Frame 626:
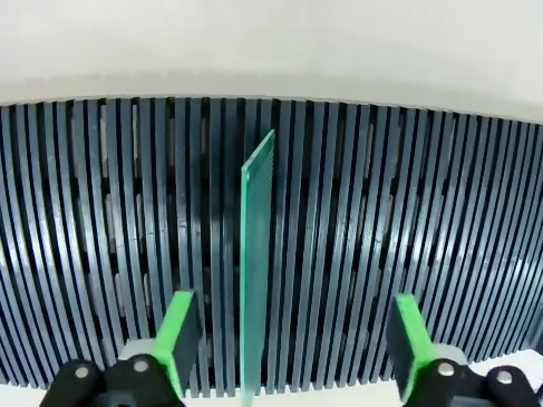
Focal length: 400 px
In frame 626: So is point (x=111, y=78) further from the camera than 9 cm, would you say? Yep.
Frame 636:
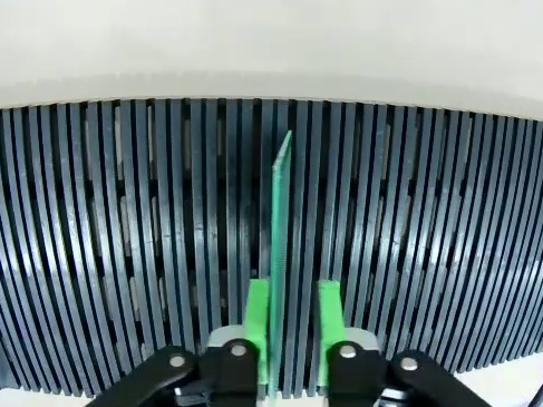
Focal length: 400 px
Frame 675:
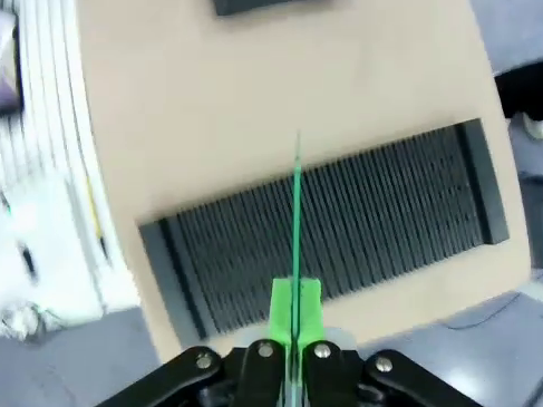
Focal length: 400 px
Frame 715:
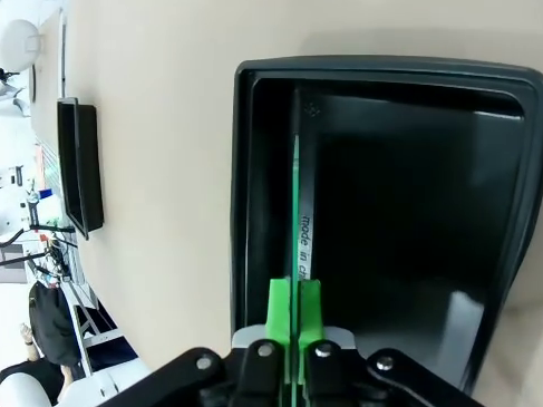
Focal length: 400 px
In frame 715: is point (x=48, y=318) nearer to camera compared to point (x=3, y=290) Yep.
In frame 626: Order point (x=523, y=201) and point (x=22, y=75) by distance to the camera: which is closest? Point (x=22, y=75) is nearer.
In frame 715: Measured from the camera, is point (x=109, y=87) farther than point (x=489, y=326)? Yep.
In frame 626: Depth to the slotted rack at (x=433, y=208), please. Somewhere near 20.8 cm.
